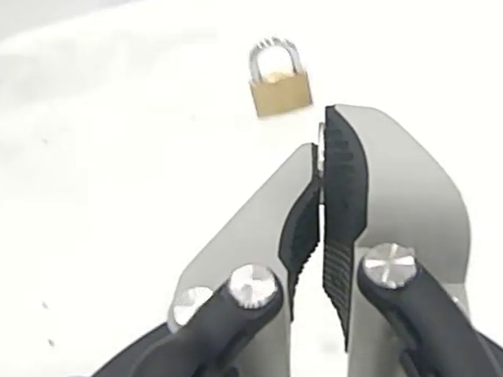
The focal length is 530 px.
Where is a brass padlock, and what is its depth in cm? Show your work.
Location: (280, 93)
Opposite edges: (251, 81), (304, 69)
Apparent size = √((304 - 251)² + (81 - 69)²) = 54 px
Real size ≈ 4.0 cm
Depth = focal length × real size / apparent size = 530 × 4.0 / 54 = 39.3 cm
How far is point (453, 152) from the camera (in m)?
0.354
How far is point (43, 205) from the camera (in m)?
0.376
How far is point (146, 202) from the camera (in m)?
0.363
